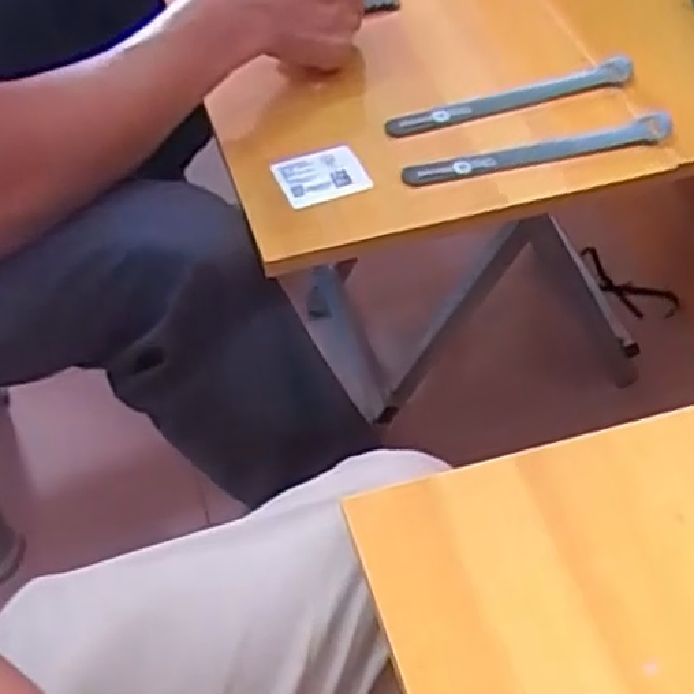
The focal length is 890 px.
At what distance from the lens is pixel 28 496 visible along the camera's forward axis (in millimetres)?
1261

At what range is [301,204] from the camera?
2.093ft

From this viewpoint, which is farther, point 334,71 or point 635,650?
point 334,71

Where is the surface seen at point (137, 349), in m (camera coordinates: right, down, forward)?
(-0.142, 0.005, 0.624)

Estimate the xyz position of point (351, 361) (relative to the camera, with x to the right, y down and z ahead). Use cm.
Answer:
(1.0, 2.6, 131.4)

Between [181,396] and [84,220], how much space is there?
0.449 ft

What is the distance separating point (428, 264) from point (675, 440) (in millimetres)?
689

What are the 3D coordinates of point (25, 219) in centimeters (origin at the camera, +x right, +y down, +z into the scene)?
(-20.3, -7.7, 59.7)

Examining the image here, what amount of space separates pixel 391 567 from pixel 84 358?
317 millimetres

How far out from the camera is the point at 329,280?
3.929ft

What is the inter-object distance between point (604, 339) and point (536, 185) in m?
0.520

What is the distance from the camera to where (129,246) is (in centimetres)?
58.6

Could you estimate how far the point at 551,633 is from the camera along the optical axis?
405 mm

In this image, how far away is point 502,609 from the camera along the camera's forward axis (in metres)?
0.411

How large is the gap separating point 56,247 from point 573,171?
354 mm

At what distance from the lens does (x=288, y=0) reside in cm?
65.8

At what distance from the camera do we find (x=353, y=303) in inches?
48.49

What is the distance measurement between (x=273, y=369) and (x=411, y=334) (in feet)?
2.053

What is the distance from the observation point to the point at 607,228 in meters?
1.205
